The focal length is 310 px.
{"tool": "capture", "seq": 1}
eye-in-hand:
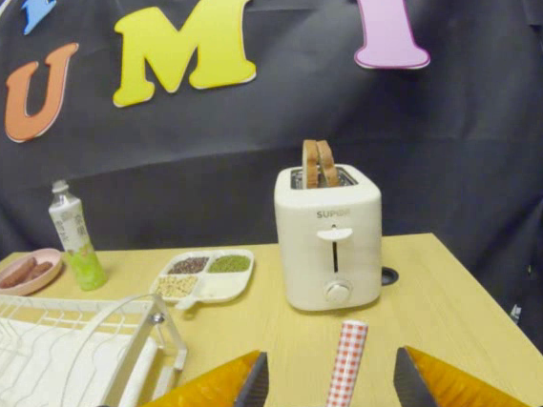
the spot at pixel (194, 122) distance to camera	24.0 in
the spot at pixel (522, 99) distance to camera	19.2 in
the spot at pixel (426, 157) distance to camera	22.3 in
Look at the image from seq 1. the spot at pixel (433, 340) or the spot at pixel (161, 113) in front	the spot at pixel (433, 340)
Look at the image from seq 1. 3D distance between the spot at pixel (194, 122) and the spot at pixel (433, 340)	23.6 in
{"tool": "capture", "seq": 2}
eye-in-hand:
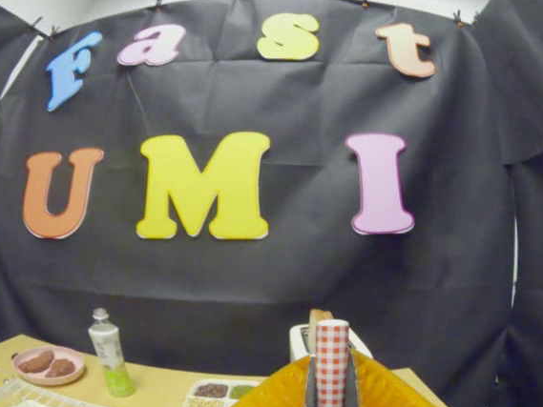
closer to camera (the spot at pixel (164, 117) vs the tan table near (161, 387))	the tan table near (161, 387)
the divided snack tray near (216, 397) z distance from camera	18.4 in
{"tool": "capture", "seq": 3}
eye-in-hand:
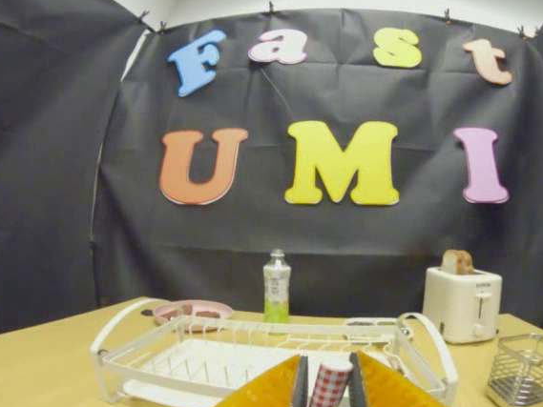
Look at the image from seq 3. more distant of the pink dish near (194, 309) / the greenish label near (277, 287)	the pink dish
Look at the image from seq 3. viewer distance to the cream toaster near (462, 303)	18.6 in
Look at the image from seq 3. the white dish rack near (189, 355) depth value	16.9 in
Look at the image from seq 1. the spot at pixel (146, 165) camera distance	25.2 in
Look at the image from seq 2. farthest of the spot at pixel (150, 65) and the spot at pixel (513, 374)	the spot at pixel (150, 65)
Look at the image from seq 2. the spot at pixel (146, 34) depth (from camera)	33.3 in
